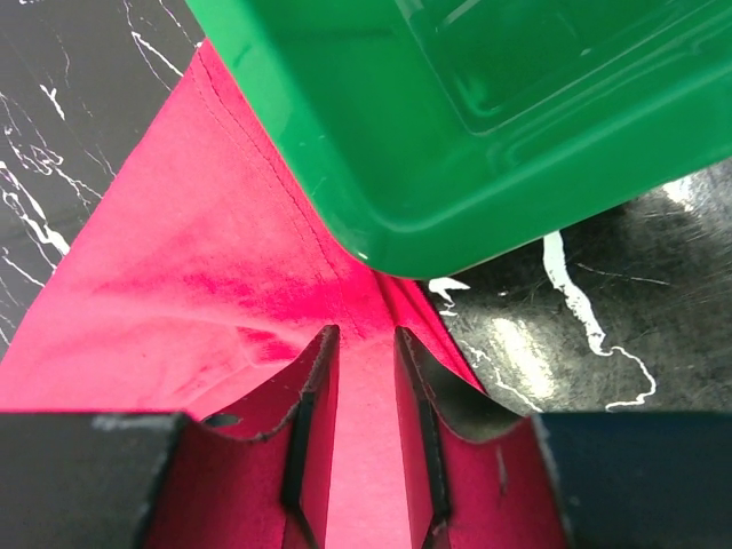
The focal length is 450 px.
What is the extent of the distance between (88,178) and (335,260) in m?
0.133

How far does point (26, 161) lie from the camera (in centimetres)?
22.1

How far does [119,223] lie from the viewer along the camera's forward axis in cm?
20.7

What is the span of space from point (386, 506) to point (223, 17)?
0.210 metres

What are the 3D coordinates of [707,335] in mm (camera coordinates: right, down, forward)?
(94, 16, 123)

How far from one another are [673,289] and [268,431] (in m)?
0.115

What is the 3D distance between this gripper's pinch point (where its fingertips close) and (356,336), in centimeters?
2.4

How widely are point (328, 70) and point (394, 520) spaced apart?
0.680 ft

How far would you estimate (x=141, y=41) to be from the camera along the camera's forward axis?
0.161 m

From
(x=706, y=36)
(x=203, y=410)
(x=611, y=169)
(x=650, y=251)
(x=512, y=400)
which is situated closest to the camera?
(x=611, y=169)

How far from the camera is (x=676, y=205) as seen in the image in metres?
0.113

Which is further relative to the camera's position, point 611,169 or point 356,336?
point 356,336

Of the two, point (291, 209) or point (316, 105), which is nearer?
point (316, 105)

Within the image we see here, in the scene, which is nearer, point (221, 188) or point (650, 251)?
point (650, 251)

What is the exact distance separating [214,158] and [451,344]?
0.366ft

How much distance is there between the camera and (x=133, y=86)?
17.1 centimetres

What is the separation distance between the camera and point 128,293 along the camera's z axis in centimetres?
21.9

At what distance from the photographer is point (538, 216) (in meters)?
0.071

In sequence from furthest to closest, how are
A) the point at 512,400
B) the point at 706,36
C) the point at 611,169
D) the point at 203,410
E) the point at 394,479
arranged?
1. the point at 203,410
2. the point at 394,479
3. the point at 512,400
4. the point at 706,36
5. the point at 611,169

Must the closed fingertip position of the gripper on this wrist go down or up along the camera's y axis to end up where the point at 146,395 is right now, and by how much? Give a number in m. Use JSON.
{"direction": "down", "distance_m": 0.048}

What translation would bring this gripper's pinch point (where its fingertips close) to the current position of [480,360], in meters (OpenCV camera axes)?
(0.041, 0.009, 0.009)

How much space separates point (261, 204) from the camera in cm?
16.6

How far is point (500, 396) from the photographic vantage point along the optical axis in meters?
0.161

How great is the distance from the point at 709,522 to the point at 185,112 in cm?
18.0

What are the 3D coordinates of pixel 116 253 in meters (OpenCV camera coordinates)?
(-0.123, -0.013, 0.215)

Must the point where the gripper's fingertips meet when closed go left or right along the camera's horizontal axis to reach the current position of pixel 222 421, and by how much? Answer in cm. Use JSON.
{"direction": "left", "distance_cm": 2.2}

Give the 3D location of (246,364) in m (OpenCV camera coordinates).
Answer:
(-0.058, 0.040, 0.209)
